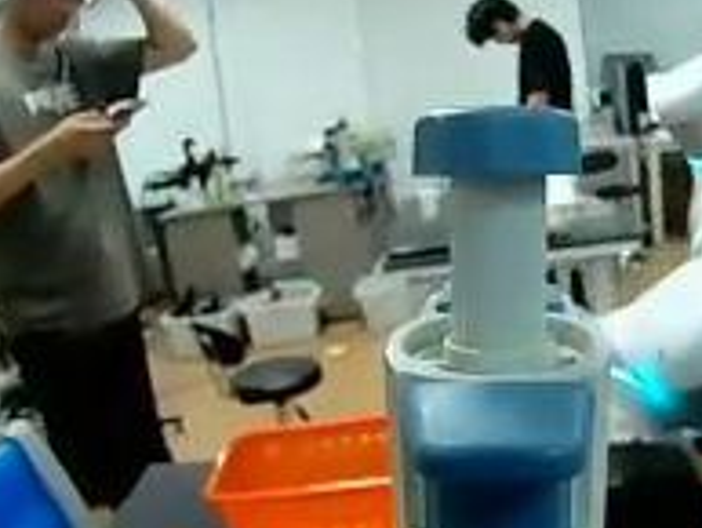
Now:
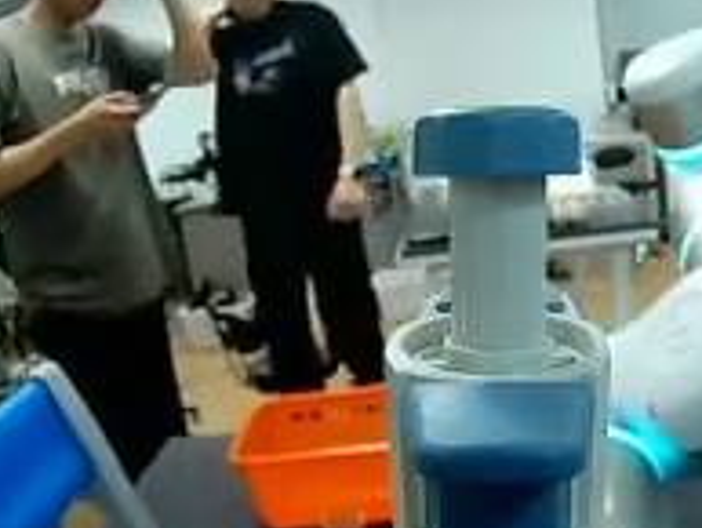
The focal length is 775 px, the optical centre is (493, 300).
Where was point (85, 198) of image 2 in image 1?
[58, 218]
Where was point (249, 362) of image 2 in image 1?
[231, 373]
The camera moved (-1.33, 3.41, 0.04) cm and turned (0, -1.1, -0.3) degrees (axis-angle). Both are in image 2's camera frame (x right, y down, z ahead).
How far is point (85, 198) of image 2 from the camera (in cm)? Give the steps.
In image 1: (58, 218)
Lens distortion: too large to triangulate
Depth by eye ≈ 139.1 cm
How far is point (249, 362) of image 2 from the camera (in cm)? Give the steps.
In image 1: (231, 373)
Lens distortion: too large to triangulate
Depth by eye ≈ 236.9 cm
